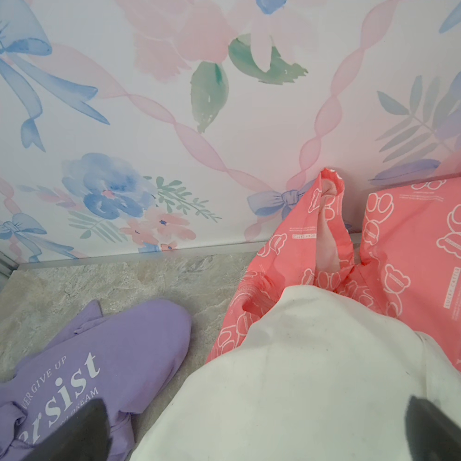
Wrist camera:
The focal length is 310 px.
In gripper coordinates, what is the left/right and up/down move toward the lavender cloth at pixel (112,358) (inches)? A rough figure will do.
left by 8 in; down by 10 in

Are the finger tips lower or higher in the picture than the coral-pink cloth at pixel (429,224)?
lower

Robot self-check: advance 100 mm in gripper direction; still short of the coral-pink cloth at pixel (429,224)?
yep

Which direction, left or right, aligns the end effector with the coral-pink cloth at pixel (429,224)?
right

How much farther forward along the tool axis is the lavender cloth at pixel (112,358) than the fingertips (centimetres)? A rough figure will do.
27 cm

